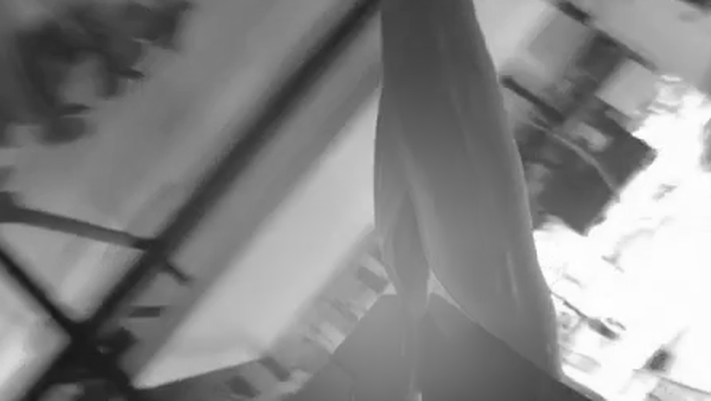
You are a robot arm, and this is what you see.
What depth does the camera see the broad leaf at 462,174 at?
about 8 centimetres
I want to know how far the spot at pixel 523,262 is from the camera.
about 8 centimetres
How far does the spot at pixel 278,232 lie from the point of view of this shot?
about 27 centimetres
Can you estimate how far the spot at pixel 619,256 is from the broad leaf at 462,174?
about 343 centimetres
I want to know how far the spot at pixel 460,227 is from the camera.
about 8 centimetres
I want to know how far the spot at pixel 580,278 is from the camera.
about 317 centimetres
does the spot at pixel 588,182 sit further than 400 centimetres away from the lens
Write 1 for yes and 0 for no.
0
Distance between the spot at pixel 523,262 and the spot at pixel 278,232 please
about 20 centimetres
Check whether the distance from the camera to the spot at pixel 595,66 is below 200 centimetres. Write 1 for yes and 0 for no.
0
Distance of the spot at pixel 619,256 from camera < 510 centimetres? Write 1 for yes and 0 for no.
1
